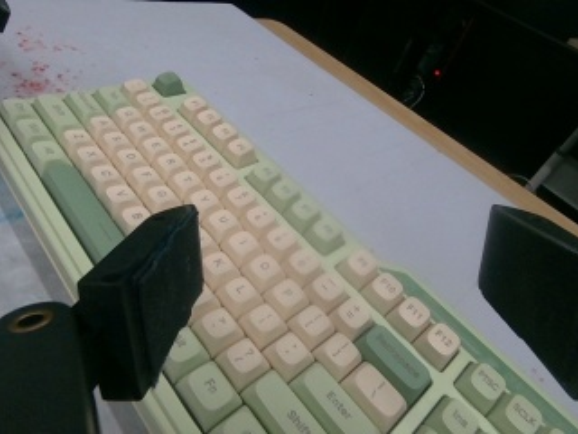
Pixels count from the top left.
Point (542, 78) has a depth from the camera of 1415 mm.
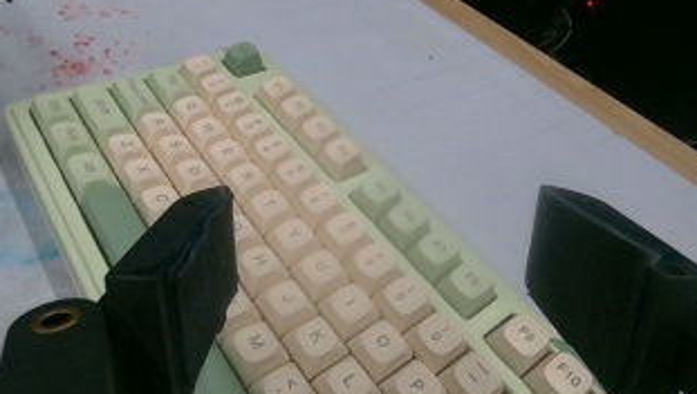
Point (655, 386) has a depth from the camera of 73 mm.
